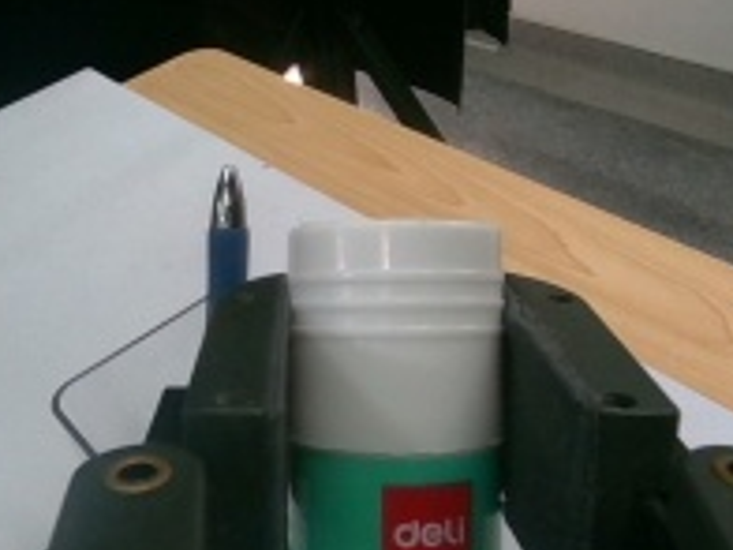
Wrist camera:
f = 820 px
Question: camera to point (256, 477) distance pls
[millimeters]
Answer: 72mm

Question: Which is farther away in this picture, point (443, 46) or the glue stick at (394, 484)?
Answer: point (443, 46)

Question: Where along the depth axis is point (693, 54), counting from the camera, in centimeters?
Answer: 164cm

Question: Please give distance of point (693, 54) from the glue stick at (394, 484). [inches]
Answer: 68in

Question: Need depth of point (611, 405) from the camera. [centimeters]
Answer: 8cm

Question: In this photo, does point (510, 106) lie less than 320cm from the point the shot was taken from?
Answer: yep

